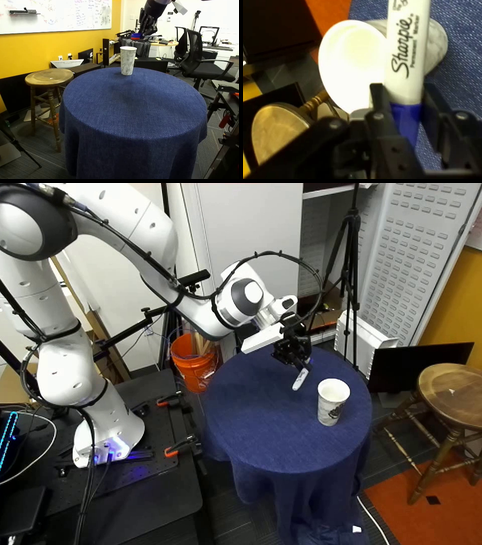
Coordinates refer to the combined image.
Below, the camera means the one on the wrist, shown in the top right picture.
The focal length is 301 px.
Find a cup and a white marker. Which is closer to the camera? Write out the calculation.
Cup: at (438, 44), depth ≈ 34.2 cm
White marker: at (409, 11), depth ≈ 14.5 cm
Depths: 14.5 < 34.2
Closer to the camera: white marker
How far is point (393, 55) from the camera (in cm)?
15.5
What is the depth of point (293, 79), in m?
1.612
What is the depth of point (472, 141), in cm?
10.2
